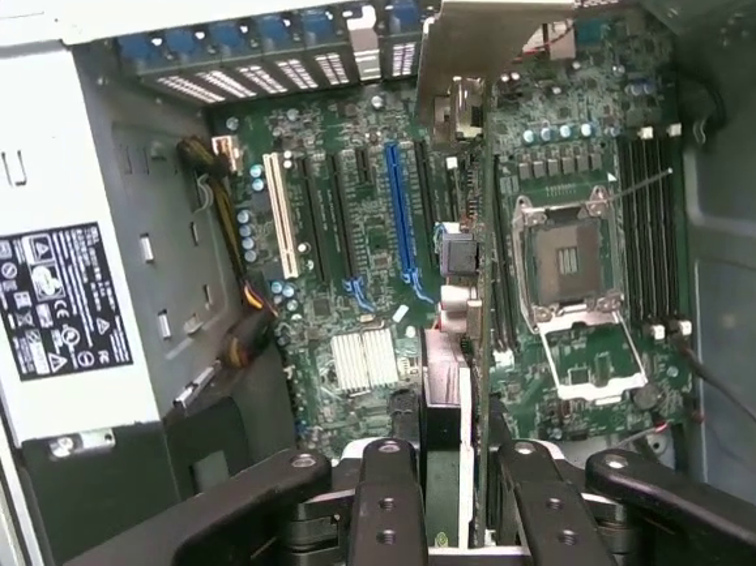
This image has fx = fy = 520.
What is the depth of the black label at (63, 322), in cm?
23.0
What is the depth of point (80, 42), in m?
0.203
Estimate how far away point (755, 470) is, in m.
0.339
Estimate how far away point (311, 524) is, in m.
0.098
